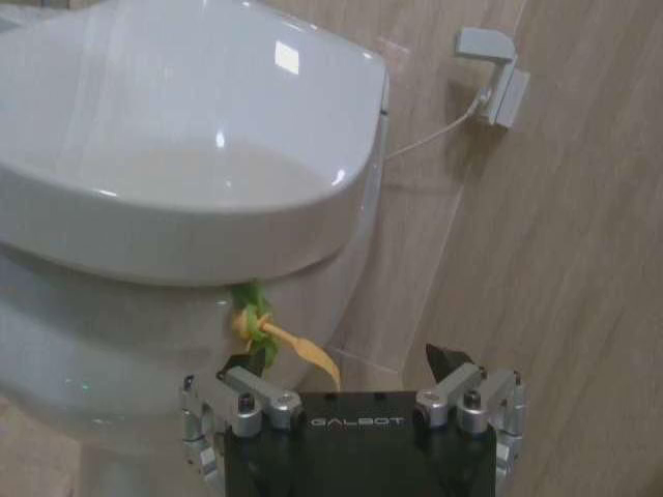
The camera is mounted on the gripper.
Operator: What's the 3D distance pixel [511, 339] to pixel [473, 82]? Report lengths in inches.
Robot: about 19.0 inches
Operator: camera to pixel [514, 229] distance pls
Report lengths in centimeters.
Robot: about 67.4 centimeters
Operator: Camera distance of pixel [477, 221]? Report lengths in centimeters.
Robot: about 81.2 centimeters
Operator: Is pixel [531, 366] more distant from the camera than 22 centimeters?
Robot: yep
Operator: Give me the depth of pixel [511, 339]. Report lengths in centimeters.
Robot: about 60.0 centimeters
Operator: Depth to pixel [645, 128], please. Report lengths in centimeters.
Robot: about 42.4 centimeters
